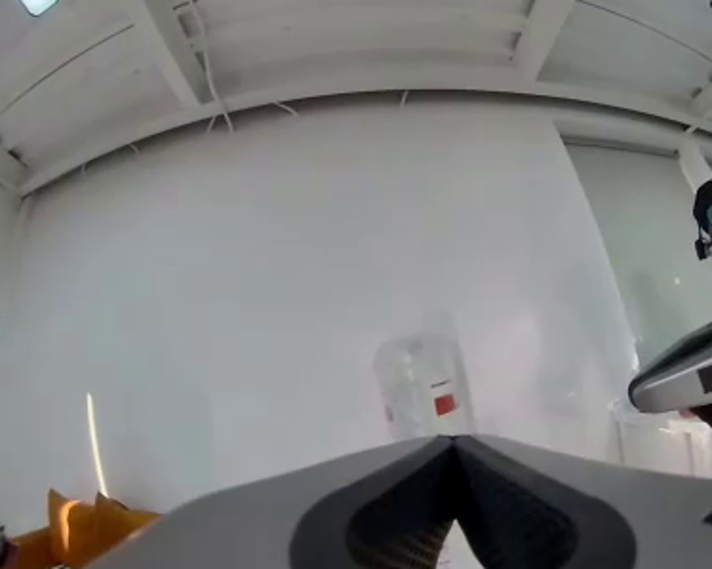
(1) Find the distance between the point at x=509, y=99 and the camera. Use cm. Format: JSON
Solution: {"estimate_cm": 146.8}
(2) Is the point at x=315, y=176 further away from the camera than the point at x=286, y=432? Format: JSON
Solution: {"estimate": true}
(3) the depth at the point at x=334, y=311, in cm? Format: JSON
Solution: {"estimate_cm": 118.6}
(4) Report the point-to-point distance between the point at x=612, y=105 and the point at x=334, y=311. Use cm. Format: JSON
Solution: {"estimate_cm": 234.4}
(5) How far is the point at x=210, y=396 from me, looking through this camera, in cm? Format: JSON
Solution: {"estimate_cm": 114.6}
